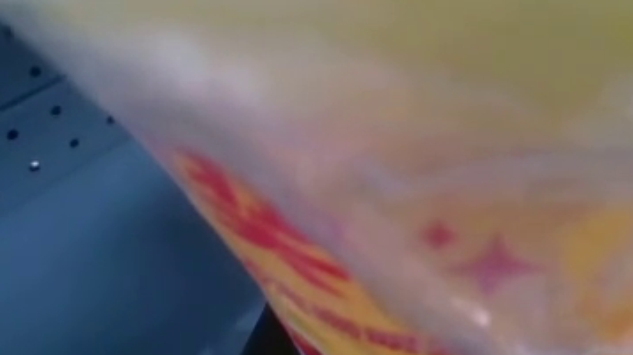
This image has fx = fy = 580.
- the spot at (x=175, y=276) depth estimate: 0.306 m.
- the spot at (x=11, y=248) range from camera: 0.323 m.
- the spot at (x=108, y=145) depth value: 0.370 m.
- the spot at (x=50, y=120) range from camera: 0.340 m.
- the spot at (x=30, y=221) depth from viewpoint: 0.334 m.
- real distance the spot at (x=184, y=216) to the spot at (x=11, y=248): 0.086 m.
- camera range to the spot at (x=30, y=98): 0.328 m.
